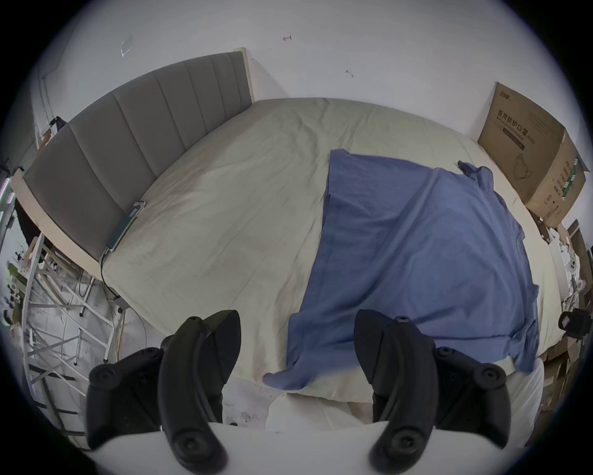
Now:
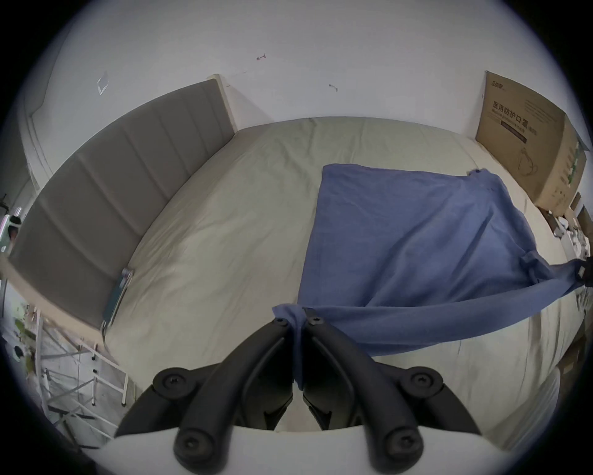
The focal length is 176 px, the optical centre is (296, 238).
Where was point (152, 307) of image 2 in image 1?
[162, 226]
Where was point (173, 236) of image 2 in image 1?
[191, 173]
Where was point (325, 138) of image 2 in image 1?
[336, 114]
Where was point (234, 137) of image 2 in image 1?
[251, 107]
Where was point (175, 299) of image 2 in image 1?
[189, 217]
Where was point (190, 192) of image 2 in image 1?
[208, 143]
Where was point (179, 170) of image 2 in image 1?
[200, 125]
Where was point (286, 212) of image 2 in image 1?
[297, 158]
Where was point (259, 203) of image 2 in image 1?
[274, 151]
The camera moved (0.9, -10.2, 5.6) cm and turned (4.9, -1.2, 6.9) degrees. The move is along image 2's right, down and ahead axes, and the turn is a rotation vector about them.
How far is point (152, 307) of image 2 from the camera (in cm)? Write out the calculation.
Match in image 1: (162, 226)
Lens distortion: too large to triangulate
Estimated depth: about 25.3 cm
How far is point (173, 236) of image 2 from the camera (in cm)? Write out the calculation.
Match in image 1: (191, 173)
Lens distortion: too large to triangulate
Estimated depth: about 37.2 cm
